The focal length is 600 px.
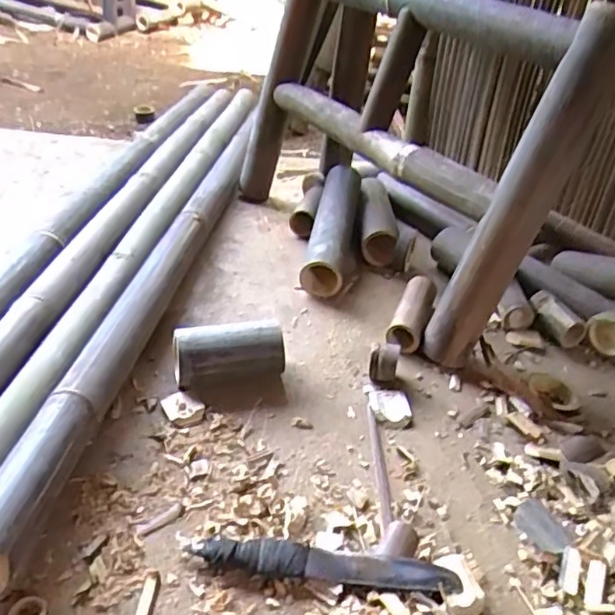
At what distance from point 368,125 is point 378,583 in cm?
69.7

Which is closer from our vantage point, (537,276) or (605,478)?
(605,478)

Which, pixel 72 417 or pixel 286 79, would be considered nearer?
pixel 72 417

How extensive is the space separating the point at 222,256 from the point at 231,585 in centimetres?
60.9

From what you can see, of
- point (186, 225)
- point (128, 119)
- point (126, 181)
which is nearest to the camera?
point (186, 225)

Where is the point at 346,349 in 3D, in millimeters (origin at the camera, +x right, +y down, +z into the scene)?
(57, 63, 897)

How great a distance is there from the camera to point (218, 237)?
1.10 m

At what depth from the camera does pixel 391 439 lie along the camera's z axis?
76.2 centimetres

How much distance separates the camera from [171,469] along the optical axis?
2.269 feet

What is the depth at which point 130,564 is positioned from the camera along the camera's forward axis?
1.961 feet

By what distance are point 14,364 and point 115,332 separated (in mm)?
124

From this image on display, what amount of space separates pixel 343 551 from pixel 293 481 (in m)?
0.10

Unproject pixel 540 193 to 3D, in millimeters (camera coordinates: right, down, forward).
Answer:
(290, -142, 747)

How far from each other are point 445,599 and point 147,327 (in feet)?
1.67

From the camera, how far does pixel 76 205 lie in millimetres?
1121

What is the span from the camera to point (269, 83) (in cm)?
117.2

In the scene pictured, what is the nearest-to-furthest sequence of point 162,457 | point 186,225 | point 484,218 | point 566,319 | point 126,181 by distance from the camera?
1. point 162,457
2. point 484,218
3. point 566,319
4. point 186,225
5. point 126,181

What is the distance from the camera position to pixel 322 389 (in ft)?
2.72

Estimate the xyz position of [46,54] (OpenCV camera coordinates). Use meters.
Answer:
(-0.995, -0.965, 2.290)

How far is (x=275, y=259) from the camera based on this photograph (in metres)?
1.08

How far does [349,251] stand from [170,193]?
1.204 feet

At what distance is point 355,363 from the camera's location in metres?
0.87

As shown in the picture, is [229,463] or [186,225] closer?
[229,463]
